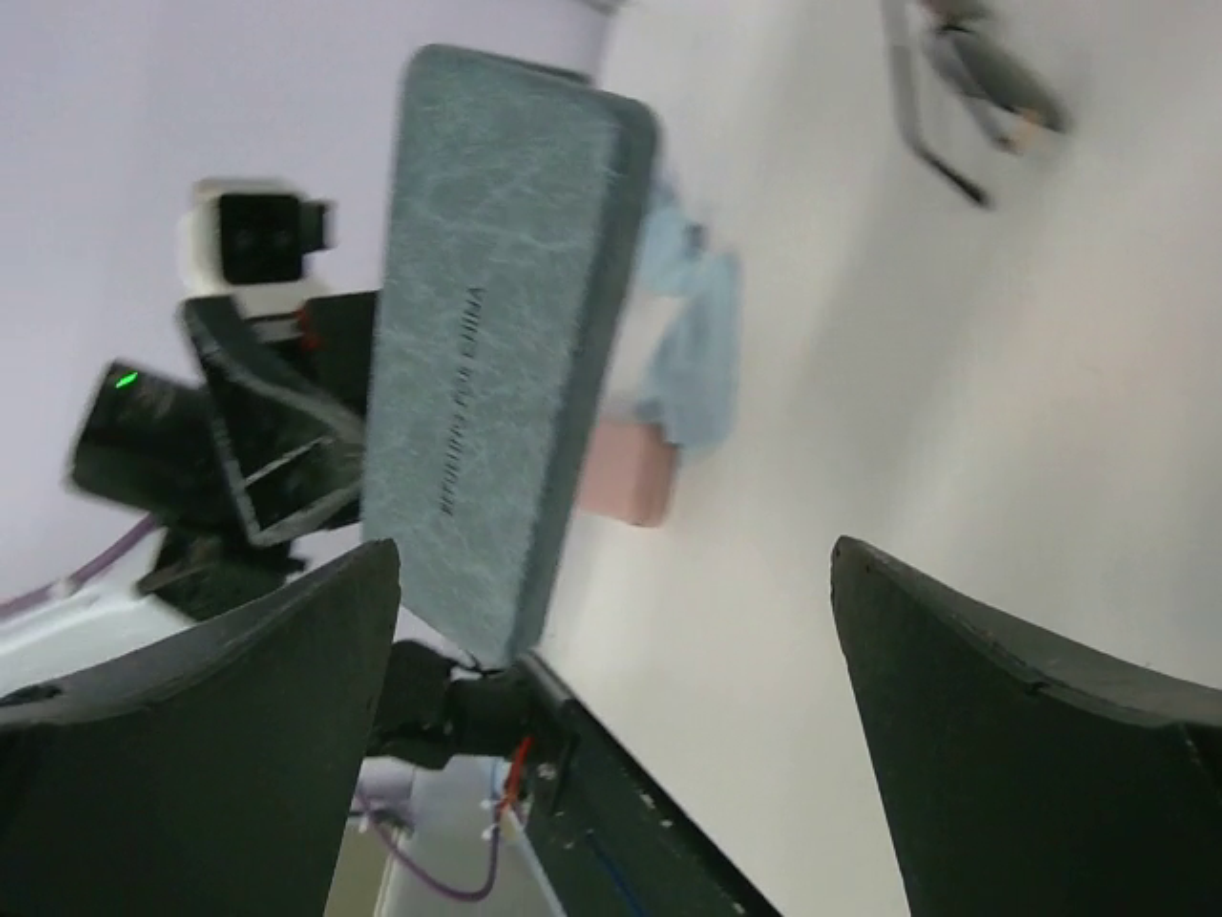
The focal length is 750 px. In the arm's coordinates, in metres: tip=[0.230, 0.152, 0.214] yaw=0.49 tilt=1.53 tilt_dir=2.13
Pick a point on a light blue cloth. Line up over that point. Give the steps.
Light blue cloth: at (690, 386)
Spot straight below the gripper: (1155, 676)
Gap right in the picture ≈ -0.207 m
Gap up in the picture ≈ 0.258 m
Picture right, in the arm's axes = (cos(yaw), sin(yaw)) = (cos(0.49), sin(0.49)) = (0.882, 0.471)
Picture up, in the arm's axes = (-sin(yaw), cos(yaw)) = (-0.471, 0.882)
Move = gap right × picture right + gap up × picture up = -0.207 × (0.882, 0.471) + 0.258 × (-0.471, 0.882) = (-0.304, 0.130) m
New position = tip + move = (0.230, 0.152) + (-0.304, 0.130) = (-0.074, 0.282) m
Distance to move = √((-0.304)² + 0.130²) = 0.331 m
Already lined up (within 0.02 m)? 0.331 ≥ 0.02, so no
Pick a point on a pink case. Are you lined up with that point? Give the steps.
Pink case: at (631, 459)
Spot straight below the gripper: (1155, 676)
Gap right in the picture ≈ -0.257 m
Gap up in the picture ≈ 0.221 m
Picture right, in the arm's axes = (cos(yaw), sin(yaw)) = (cos(0.49), sin(0.49)) = (0.882, 0.471)
Picture up, in the arm's axes = (-sin(yaw), cos(yaw)) = (-0.471, 0.882)
Move = gap right × picture right + gap up × picture up = -0.257 × (0.882, 0.471) + 0.221 × (-0.471, 0.882) = (-0.331, 0.074) m
New position = tip + move = (0.230, 0.152) + (-0.331, 0.074) = (-0.101, 0.226) m
Distance to move = √((-0.331)² + 0.074²) = 0.339 m
Lined up (within 0.02 m)? 0.339 ≥ 0.02, so no
